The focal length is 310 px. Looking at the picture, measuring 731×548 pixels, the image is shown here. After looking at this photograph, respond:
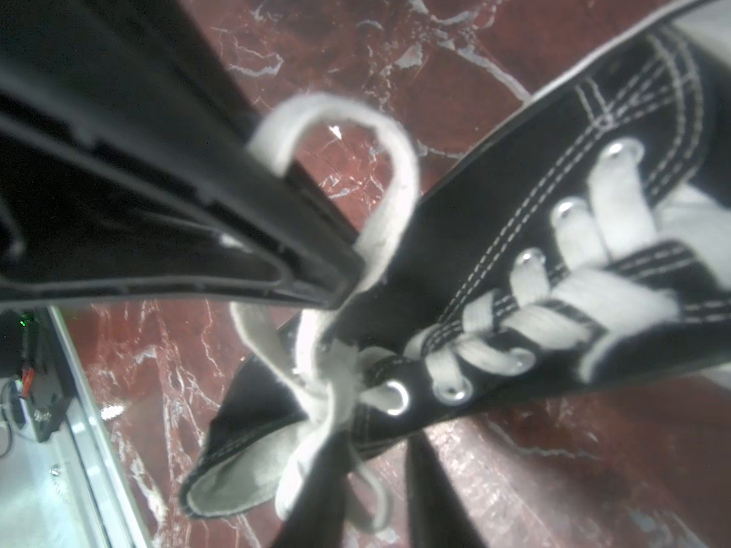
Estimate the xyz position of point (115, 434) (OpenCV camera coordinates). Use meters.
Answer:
(-0.208, 0.124, 0.265)

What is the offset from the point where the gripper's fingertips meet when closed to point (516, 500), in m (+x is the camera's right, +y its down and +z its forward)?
(0.054, 0.031, 0.021)

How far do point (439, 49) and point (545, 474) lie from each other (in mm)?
169

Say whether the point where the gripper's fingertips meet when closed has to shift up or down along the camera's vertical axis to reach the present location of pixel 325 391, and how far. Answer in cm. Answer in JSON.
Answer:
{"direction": "up", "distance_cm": 2.0}

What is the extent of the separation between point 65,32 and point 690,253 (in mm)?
108

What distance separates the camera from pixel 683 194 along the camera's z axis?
0.222ft

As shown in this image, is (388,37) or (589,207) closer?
(589,207)

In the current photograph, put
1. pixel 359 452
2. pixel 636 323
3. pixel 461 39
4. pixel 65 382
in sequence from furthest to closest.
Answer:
pixel 65 382
pixel 461 39
pixel 359 452
pixel 636 323

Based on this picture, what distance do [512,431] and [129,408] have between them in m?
0.287

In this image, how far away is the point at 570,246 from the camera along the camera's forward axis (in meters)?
0.077

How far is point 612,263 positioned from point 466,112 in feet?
0.296

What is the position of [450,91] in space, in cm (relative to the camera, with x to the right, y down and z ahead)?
(3.8, -7.6, 13.5)

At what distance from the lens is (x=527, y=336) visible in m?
0.073

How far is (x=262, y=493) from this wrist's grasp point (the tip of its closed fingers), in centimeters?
5.0

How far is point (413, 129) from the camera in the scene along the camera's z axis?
5.64 inches

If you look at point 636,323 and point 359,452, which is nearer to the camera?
point 636,323

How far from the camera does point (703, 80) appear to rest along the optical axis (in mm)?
67

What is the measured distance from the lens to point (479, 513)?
12.3 cm

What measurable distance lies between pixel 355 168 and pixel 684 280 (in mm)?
131

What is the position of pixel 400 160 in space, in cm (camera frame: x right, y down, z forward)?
(0.7, -2.1, 6.0)

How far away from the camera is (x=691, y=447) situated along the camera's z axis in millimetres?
93

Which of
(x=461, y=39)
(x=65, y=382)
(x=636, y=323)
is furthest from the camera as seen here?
(x=65, y=382)

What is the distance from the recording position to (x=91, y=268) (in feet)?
0.213

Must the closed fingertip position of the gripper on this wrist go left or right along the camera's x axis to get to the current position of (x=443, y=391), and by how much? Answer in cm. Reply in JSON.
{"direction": "right", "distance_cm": 1.7}

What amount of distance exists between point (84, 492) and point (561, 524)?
37.3cm

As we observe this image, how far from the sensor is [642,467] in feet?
0.323

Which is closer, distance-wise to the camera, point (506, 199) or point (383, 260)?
point (383, 260)
